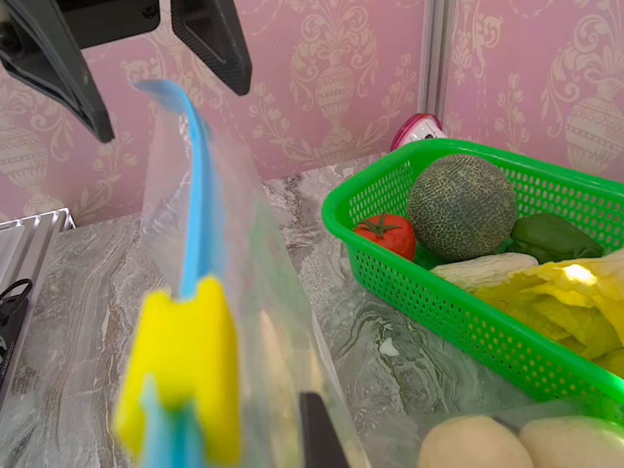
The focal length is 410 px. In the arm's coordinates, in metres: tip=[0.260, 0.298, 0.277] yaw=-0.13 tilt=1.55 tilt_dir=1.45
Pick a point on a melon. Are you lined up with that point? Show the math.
Melon: at (464, 203)
Where the gripper would land if lowered vertically: below the image
Offset right in the image ~ 0.184 m
Offset up in the image ~ 0.325 m
Image right, in the arm's axes = (cos(yaw), sin(yaw)) = (cos(-0.13), sin(-0.13)) = (0.992, -0.130)
Image up, in the arm's axes = (-sin(yaw), cos(yaw)) = (0.130, 0.992)
Move = offset right * image right + offset up * image up = 0.184 * (0.992, -0.130) + 0.325 * (0.130, 0.992) = (0.225, 0.298) m
Goal = tip + move = (0.260, 0.298) + (0.225, 0.298) = (0.485, 0.596) m
Distance to move = sqrt(0.225**2 + 0.298**2) = 0.373 m
Lined up (within 0.02 m)? 0.373 >= 0.02, so no
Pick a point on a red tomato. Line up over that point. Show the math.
Red tomato: at (387, 230)
Where the gripper would land if lowered vertically: below the image
Offset right in the image ~ 0.106 m
Offset up in the image ~ 0.335 m
Image right, in the arm's axes = (cos(yaw), sin(yaw)) = (cos(-0.13), sin(-0.13)) = (0.992, -0.130)
Image up, in the arm's axes = (-sin(yaw), cos(yaw)) = (0.130, 0.992)
Move = offset right * image right + offset up * image up = 0.106 * (0.992, -0.130) + 0.335 * (0.130, 0.992) = (0.149, 0.319) m
Goal = tip + move = (0.260, 0.298) + (0.149, 0.319) = (0.409, 0.617) m
Distance to move = sqrt(0.149**2 + 0.319**2) = 0.352 m
Lined up to begin with (within 0.02 m)? 0.352 >= 0.02, so no
